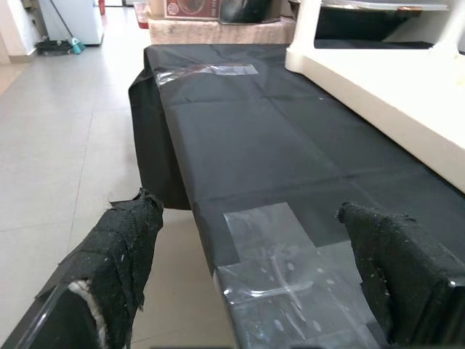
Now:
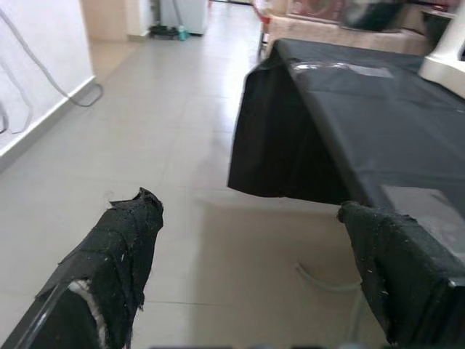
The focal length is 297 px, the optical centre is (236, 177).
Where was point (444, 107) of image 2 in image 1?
[305, 96]
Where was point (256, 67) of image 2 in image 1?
[136, 78]
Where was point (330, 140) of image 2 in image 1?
[180, 163]
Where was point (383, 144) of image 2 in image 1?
[234, 155]
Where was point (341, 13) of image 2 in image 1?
[218, 9]
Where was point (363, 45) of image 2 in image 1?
[247, 38]
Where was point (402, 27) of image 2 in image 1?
[280, 16]
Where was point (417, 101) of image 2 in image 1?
[280, 95]
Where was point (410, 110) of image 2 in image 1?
[271, 107]
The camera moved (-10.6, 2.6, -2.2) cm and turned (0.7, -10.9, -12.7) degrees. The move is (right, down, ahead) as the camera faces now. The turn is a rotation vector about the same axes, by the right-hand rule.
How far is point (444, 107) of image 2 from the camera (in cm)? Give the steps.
Same point in image 1: (305, 96)
Lens distortion: small
Corrected for the turn = (305, 96) rotated by (-0.7, 10.9, 12.7) degrees = (385, 119)
Disparity in x = 385 − 444 = -59 px
Pixels from centre = 385 − 236 = 149 px
Depth = (focal length × move right − pixels from centre × move ahead) / disparity = (297 × (-10.6) − 149 × (-2.2)) / (-59) = (-3148.2 − (-327.8)) / (-59) = -2820.4 / (-59) = 47.8 cm
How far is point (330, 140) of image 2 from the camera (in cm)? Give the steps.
Same point in image 1: (180, 163)
Lens distortion: small
Corrected for the turn = (180, 163) rotated by (-0.7, 10.9, 12.7) degrees = (241, 161)
Disparity in x = 241 − 330 = -89 px
Pixels from centre = 241 − 236 = 5 px
Depth = (focal length × move right − pixels from centre × move ahead) / disparity = (297 × (-10.6) − 5 × (-2.2)) / (-89) = (-3148.2 − (-11)) / (-89) = -3137.2 / (-89) = 35.2 cm
